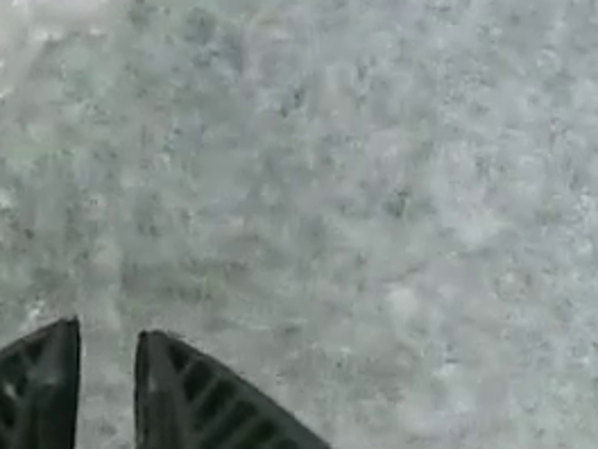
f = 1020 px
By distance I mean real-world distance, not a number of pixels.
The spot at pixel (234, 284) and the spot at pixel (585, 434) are 3.8 in apart.
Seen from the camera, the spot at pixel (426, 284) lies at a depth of 9.2 in.
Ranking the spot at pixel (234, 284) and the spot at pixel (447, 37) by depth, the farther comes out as the spot at pixel (447, 37).
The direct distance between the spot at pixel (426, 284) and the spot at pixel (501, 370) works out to 1.1 in.
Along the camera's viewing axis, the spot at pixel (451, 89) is 9.6 in out.
